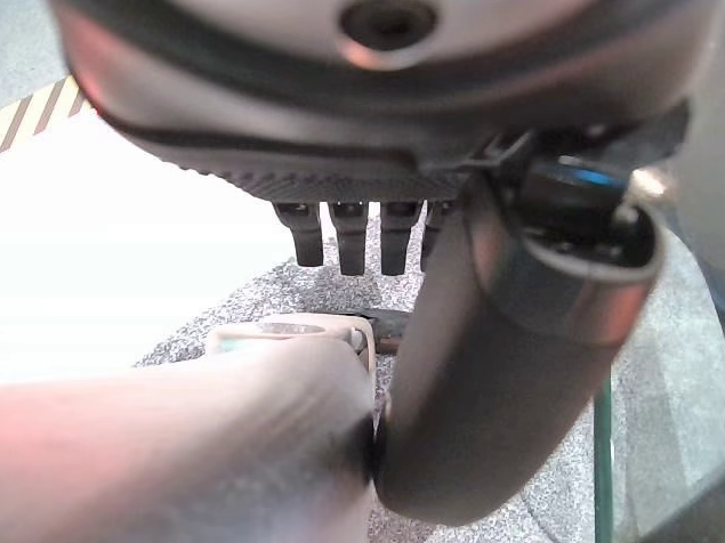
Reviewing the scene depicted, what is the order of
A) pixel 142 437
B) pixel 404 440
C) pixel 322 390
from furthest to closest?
pixel 322 390 → pixel 404 440 → pixel 142 437

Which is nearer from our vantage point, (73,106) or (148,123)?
(148,123)

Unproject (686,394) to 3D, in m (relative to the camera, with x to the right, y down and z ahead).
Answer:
(0.511, 0.193, 0.514)

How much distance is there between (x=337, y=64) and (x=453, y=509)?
8.8cm

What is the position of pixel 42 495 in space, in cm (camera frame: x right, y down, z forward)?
(-3.7, 2.6, 4.0)

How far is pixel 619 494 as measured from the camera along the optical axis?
1.560 ft

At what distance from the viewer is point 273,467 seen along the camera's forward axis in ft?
0.207

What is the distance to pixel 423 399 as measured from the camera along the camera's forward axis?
0.199 feet

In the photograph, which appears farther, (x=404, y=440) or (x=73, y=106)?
(x=73, y=106)

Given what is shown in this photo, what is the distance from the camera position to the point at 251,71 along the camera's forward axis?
48mm

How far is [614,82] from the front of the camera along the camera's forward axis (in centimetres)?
4.3

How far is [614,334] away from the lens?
4.4 cm

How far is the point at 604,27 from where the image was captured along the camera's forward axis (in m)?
0.039

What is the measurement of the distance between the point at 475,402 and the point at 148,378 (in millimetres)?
50

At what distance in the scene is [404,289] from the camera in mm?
531

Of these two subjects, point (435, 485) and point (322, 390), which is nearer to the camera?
point (435, 485)

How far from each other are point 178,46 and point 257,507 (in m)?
0.068

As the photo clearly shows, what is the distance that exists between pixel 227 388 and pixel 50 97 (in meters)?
0.741

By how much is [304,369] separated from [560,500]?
0.563 metres

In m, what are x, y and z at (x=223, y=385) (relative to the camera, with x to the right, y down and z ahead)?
(-0.030, 0.025, 0.076)

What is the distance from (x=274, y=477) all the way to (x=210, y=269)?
0.502 m

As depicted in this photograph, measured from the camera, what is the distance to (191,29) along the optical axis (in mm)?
44

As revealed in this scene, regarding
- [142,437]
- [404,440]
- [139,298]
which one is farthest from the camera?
[139,298]
